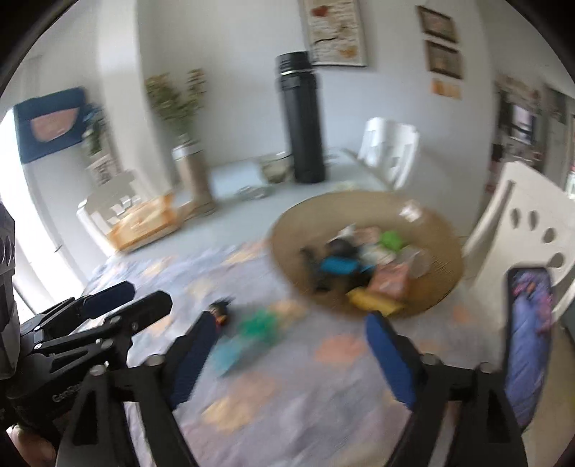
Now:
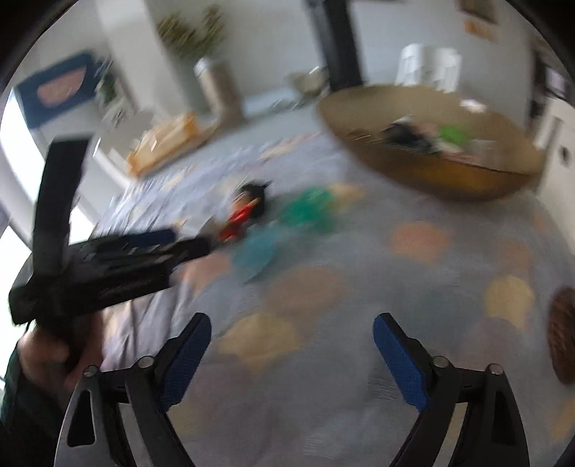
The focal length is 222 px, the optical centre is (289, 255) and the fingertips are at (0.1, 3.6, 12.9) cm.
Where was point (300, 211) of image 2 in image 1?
[253, 328]
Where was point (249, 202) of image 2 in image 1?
[219, 317]
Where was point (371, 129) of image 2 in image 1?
[317, 244]
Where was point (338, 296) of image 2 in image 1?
[277, 390]
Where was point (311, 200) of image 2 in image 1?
[261, 320]
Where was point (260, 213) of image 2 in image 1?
[226, 323]
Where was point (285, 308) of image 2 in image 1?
[243, 397]
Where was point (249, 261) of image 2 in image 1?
[220, 362]
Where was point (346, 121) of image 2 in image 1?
[294, 240]
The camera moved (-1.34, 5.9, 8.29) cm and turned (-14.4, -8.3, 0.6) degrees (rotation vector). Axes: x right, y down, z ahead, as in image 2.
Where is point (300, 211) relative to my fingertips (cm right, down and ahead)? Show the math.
In image 1: (253, 328)
Lens distortion: too large to triangulate
Depth ≈ 18.5 cm
Right of the camera = (x − centre x) × depth ÷ focal length = (300 − 289) × 18.5 ÷ 222 = 0.9 cm
Down from the camera = (y − centre y) × depth ÷ focal length = (211 − 255) × 18.5 ÷ 222 = -3.7 cm
Offset = (right, down, depth) − fingertips = (0.9, -3.7, 18.5) − (0.1, 3.6, 12.9) = (0.8, -7.3, 5.6) cm
Between the fingers? no
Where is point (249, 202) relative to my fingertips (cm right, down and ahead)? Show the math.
In image 1: (219, 317)
Lens distortion: too large to triangulate
Depth ≈ 19.5 cm
Right of the camera ≈ -3.6 cm
Down from the camera ≈ -4.9 cm
Offset = (right, down, depth) − fingertips = (-3.6, -4.9, 19.5) − (0.1, 3.6, 12.9) = (-3.7, -8.5, 6.6) cm
Between the fingers? no
